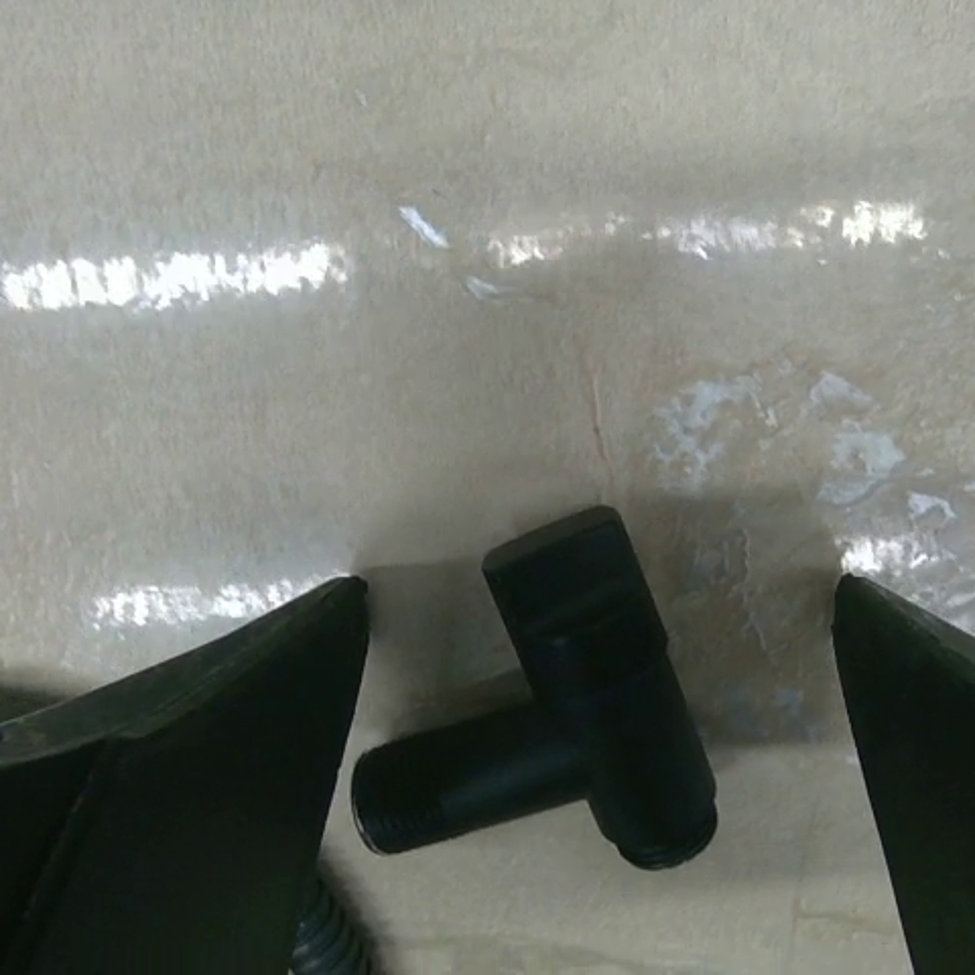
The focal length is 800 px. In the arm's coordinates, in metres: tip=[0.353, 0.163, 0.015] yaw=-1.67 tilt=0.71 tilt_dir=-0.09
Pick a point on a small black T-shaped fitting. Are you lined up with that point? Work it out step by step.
Small black T-shaped fitting: pixel (604, 732)
Going straight down, the gripper lands at: (597, 596)
Error right in the picture ≈ 0.001 m
Error up in the picture ≈ -0.019 m
Picture right, in the arm's axes = (cos(yaw), sin(yaw)) = (cos(-1.67), sin(-1.67)) = (-0.099, -0.995)
Picture up, in the arm's axes = (-sin(yaw), cos(yaw)) = (0.995, -0.099)
Move = error right × picture right + error up × picture up = 0.001 × (-0.099, -0.995) + (-0.019) × (0.995, -0.099) = (-0.019, 0.001) m
Goal = tip + move = (0.353, 0.163) + (-0.019, 0.001) = (0.334, 0.164) m
Distance to move = √((-0.019)² + 0.001²) = 0.019 m
Lined up (within 0.02 m)? 0.019 < 0.02, so yes
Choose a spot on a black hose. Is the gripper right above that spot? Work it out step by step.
Black hose: pixel (330, 945)
Going straight down, the gripper lands at: (597, 596)
Error right in the picture ≈ -0.054 m
Error up in the picture ≈ -0.072 m
Picture right, in the arm's axes = (cos(yaw), sin(yaw)) = (cos(-1.67), sin(-1.67)) = (-0.099, -0.995)
Picture up, in the arm's axes = (-sin(yaw), cos(yaw)) = (0.995, -0.099)
Move = error right × picture right + error up × picture up = -0.054 × (-0.099, -0.995) + (-0.072) × (0.995, -0.099) = (-0.066, 0.061) m
Goal = tip + move = (0.353, 0.163) + (-0.066, 0.061) = (0.287, 0.224) m
Distance to move = √((-0.066)² + 0.061²) = 0.090 m
Lined up (within 0.02 m)? 0.090 ≥ 0.02, so no
